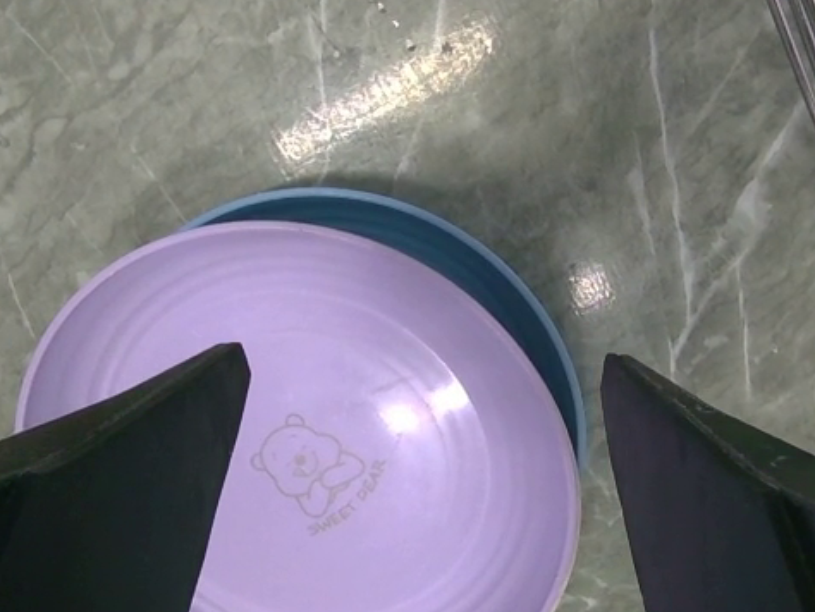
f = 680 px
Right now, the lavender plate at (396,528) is 13.3 centimeters from the gripper tips.
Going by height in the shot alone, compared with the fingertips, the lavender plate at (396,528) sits lower.
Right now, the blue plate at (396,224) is 9.9 centimeters from the gripper tips.
